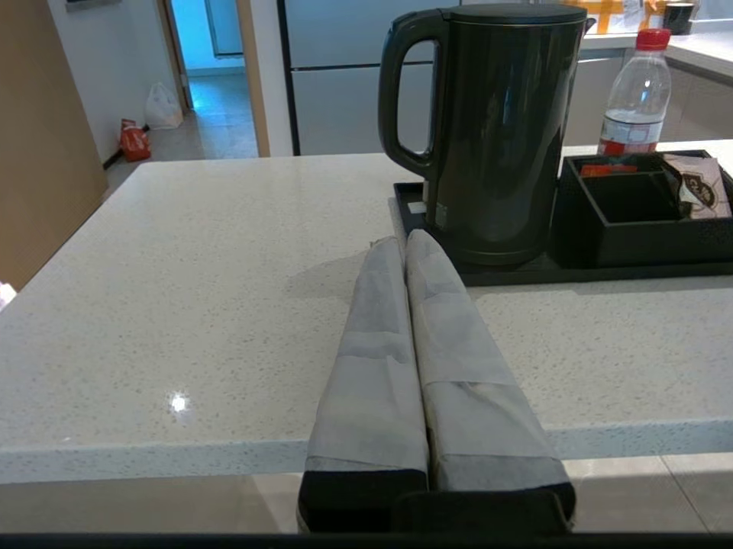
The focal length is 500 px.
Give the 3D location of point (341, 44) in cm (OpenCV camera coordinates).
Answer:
(-9.2, -88.3, 192.6)

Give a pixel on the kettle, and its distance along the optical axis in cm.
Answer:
[502,130], 48.2 cm

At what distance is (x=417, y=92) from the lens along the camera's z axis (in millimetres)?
2014

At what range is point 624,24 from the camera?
205.0 centimetres

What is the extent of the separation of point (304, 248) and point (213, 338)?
0.595ft

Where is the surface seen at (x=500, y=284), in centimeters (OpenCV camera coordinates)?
(14.2, 1.0, 53.0)

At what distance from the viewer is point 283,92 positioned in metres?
2.06

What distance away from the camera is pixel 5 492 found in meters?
0.40

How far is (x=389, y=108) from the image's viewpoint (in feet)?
1.66

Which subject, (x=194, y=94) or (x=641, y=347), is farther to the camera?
(x=194, y=94)

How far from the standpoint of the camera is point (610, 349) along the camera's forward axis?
1.455 feet

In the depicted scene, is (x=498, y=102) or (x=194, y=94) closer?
(x=498, y=102)

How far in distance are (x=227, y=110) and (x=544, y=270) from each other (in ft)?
16.15

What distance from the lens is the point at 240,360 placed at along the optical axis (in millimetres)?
439

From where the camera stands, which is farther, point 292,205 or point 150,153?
point 150,153

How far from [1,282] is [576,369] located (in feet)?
7.88

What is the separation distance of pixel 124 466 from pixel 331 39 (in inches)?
73.21

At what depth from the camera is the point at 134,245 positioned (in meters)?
0.62
